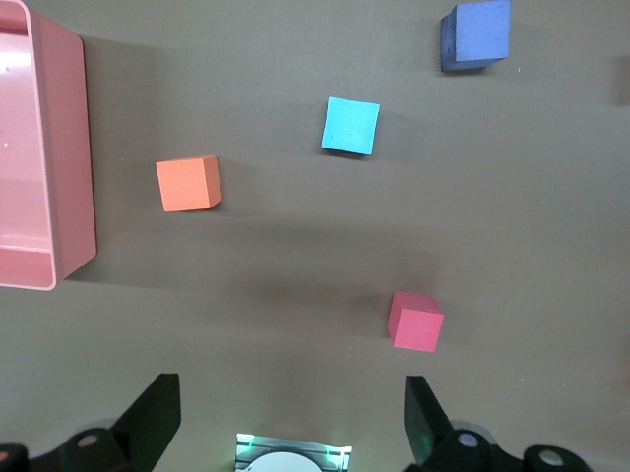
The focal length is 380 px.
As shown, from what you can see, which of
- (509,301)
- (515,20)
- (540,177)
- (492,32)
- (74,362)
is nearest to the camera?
(492,32)

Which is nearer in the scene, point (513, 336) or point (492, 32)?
point (492, 32)

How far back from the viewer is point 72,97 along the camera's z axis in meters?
0.470

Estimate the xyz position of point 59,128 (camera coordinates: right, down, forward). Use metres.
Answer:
(-0.306, -0.133, 0.448)

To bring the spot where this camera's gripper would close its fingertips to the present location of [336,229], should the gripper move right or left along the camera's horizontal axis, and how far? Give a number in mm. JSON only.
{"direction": "right", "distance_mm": 36}

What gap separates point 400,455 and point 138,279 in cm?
52.0

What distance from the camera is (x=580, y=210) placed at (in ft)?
1.735

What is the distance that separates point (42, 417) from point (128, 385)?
169 mm

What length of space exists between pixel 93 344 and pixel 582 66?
0.805 m

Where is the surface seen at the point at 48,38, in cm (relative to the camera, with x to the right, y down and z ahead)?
(-29.7, -22.2, 41.8)

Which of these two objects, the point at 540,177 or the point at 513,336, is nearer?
the point at 540,177

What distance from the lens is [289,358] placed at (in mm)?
601

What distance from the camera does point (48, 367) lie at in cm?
61.7

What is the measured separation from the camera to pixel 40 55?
1.335 ft

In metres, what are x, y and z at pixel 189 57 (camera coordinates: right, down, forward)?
(-0.166, -0.236, 0.489)

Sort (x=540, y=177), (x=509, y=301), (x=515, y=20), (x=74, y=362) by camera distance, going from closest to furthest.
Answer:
1. (x=515, y=20)
2. (x=540, y=177)
3. (x=509, y=301)
4. (x=74, y=362)

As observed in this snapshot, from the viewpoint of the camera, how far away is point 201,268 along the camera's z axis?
56.5cm

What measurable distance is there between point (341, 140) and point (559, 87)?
29.7 centimetres

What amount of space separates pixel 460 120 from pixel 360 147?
0.152 metres

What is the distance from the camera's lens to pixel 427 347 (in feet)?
1.731

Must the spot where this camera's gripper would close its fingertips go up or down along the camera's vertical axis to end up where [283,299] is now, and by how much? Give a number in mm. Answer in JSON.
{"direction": "down", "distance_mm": 27}

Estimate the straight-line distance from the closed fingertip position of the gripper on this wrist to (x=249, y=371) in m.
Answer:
0.479

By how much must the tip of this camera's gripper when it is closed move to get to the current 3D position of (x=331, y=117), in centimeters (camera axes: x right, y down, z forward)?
(2.6, -20.7, 28.3)

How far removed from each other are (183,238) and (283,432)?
36.4 centimetres

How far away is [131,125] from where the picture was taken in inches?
20.18

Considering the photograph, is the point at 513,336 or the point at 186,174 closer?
the point at 186,174

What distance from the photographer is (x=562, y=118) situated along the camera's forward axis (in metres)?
0.498
